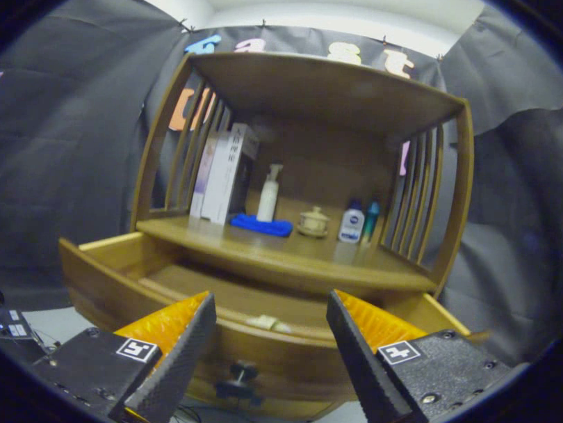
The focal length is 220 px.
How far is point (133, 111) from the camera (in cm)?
91.5
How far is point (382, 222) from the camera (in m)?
0.626
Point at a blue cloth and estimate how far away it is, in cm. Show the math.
Position in the image: (279, 229)
Endpoints: (231, 220), (291, 230)
Size in the image = sqrt((291 - 231)**2 + (230 - 220)**2) = 61 px
Real size ~ 14.3 cm
Depth = focal length * real size / size in the image = 220 * 14.3 / 61 = 51.6 cm
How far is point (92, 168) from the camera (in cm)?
77.0
